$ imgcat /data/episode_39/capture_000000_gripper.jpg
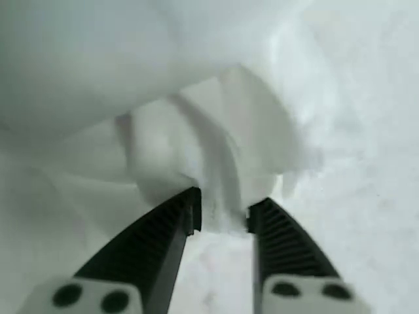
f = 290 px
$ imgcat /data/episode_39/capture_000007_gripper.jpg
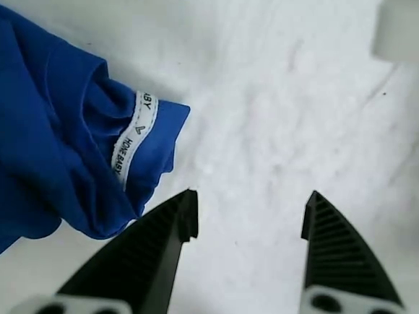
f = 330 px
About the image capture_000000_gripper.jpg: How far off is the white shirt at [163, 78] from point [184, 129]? around 0.022 meters
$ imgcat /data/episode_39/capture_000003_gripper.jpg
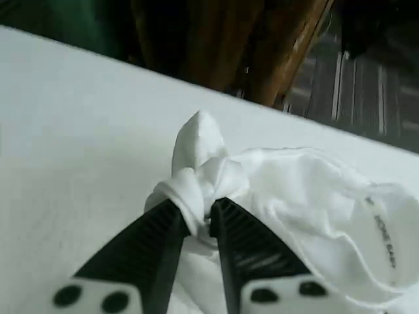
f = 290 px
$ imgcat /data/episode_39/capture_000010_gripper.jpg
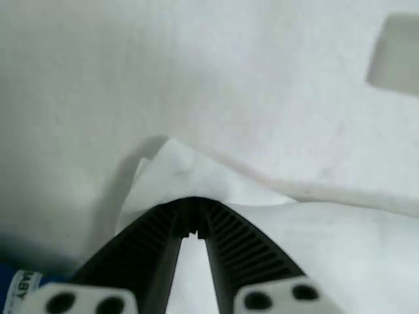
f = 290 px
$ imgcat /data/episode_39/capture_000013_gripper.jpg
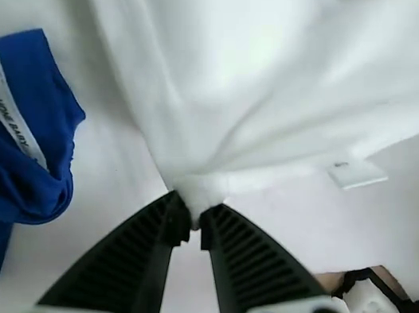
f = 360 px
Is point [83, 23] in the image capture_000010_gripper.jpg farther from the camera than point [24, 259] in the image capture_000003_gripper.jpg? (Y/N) N
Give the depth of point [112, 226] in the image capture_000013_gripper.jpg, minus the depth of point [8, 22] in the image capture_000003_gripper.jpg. -1.032 meters
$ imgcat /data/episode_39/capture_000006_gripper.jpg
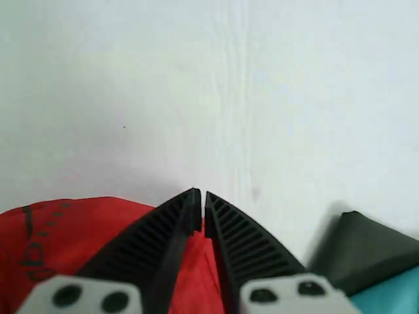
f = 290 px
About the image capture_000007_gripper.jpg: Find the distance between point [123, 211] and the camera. around 0.168 meters
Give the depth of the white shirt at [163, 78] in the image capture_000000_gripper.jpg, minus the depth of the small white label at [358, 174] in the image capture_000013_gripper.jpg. -0.083 meters
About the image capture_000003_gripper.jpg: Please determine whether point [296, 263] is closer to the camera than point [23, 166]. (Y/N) Y
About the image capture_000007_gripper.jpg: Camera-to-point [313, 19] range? around 0.152 meters
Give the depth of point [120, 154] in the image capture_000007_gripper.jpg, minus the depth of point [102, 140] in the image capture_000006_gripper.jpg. -0.031 meters
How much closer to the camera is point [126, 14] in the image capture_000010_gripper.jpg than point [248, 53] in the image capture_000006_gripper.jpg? 0.093 meters
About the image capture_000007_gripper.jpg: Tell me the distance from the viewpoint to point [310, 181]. around 0.194 meters
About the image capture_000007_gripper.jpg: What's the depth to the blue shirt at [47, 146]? around 0.145 meters
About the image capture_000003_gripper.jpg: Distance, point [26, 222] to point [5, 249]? around 0.038 meters
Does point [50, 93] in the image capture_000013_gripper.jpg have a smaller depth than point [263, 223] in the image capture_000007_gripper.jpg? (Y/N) Y
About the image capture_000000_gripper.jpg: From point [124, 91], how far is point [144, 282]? around 0.075 meters
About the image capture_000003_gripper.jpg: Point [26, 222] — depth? around 0.375 meters
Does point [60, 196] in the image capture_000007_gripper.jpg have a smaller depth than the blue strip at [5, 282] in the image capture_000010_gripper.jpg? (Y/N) N
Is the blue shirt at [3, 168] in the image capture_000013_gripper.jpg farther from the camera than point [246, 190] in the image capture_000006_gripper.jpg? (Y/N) N
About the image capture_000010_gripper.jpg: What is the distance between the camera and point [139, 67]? around 0.109 meters
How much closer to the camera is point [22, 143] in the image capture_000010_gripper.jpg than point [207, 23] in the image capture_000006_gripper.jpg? 0.075 meters
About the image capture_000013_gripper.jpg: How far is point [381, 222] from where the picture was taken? around 0.226 meters
